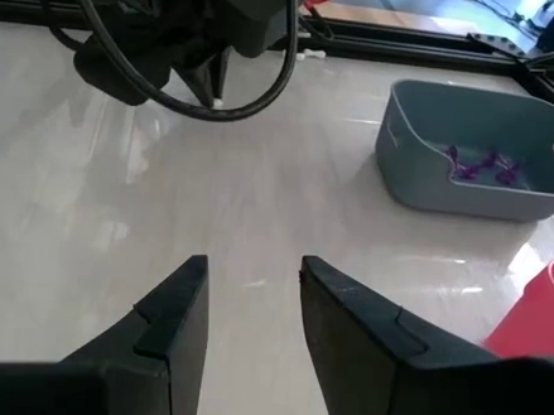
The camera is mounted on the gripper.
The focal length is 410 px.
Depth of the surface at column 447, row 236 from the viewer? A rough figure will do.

about 13 inches

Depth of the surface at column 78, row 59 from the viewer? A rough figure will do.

about 10 inches

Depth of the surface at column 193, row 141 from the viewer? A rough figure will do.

about 13 inches

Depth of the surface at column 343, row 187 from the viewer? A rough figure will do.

about 13 inches

